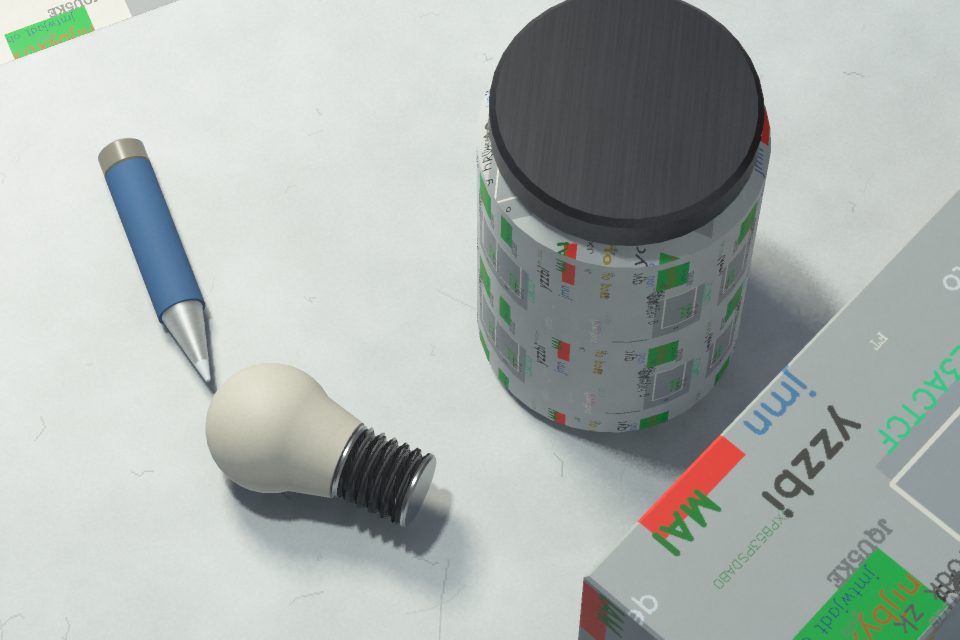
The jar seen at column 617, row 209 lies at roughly 85 cm from the camera.
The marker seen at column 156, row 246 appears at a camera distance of 99 cm.
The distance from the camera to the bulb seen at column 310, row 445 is 94 cm.
